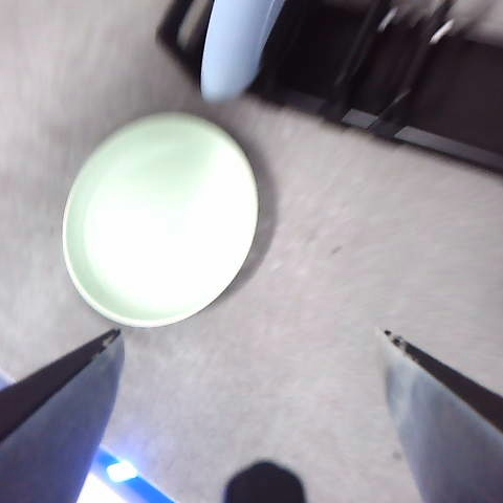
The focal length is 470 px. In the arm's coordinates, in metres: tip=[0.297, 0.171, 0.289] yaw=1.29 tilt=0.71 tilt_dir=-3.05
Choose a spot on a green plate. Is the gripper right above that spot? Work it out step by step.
Green plate: at (161, 219)
Going straight down, the gripper lands at: (353, 370)
Offset right in the picture: about -0.177 m
Offset up in the picture: about 0.141 m
Picture right, in the arm's axes = (cos(yaw), sin(yaw)) = (cos(1.29), sin(1.29)) = (0.277, 0.961)
Picture up, in the arm's axes = (-sin(yaw), cos(yaw)) = (-0.961, 0.277)
Move = offset right * picture right + offset up * picture up = -0.177 * (0.277, 0.961) + 0.141 * (-0.961, 0.277) = (-0.185, -0.131) m
Target = tip + move = (0.297, 0.171) + (-0.185, -0.131) = (0.112, 0.040) m
Length of the move = sqrt((-0.185)^2 + (-0.131)^2) = 0.227 m
Lined up (within 0.02 m)? 0.227 >= 0.02, so no
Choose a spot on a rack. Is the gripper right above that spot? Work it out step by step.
Rack: at (429, 88)
Going straight down, the gripper lands at: (353, 370)
Offset right in the picture: about 0.074 m
Offset up in the picture: about 0.228 m
Picture right, in the arm's axes = (cos(yaw), sin(yaw)) = (cos(1.29), sin(1.29)) = (0.277, 0.961)
Picture up, in the arm's axes = (-sin(yaw), cos(yaw)) = (-0.961, 0.277)
Move = offset right * picture right + offset up * picture up = 0.074 * (0.277, 0.961) + 0.228 * (-0.961, 0.277) = (-0.199, 0.134) m
Target = tip + move = (0.297, 0.171) + (-0.199, 0.134) = (0.098, 0.305) m
Length of the move = sqrt((-0.199)^2 + 0.134^2) = 0.240 m
Lined up (within 0.02 m)? 0.240 >= 0.02, so no
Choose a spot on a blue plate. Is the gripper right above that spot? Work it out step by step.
Blue plate: at (235, 43)
Going straight down, the gripper lands at: (353, 370)
Offset right in the picture: about -0.053 m
Offset up in the picture: about 0.201 m
Picture right, in the arm's axes = (cos(yaw), sin(yaw)) = (cos(1.29), sin(1.29)) = (0.277, 0.961)
Picture up, in the arm's axes = (-sin(yaw), cos(yaw)) = (-0.961, 0.277)
Move = offset right * picture right + offset up * picture up = -0.053 * (0.277, 0.961) + 0.201 * (-0.961, 0.277) = (-0.208, 0.005) m
Target = tip + move = (0.297, 0.171) + (-0.208, 0.005) = (0.089, 0.176) m
Length of the move = sqrt((-0.208)^2 + 0.005^2) = 0.208 m
Lined up (within 0.02 m)? 0.208 >= 0.02, so no
